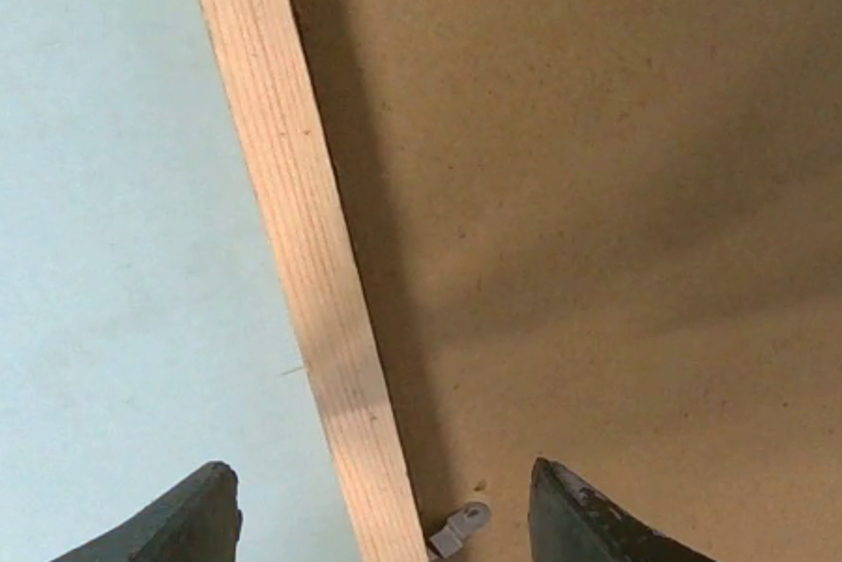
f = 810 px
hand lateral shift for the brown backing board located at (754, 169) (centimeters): right by 7.6
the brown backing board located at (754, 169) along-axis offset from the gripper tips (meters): 0.056
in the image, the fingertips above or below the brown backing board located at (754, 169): below
